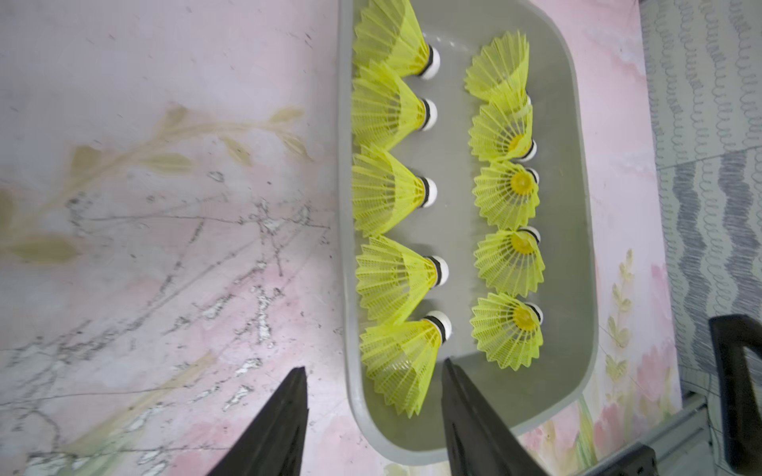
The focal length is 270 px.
left/right shift for the shuttlecock @ (509, 260) - 136 mm to the right.
forward reach from fingertips to the shuttlecock @ (509, 260) - 166 mm.
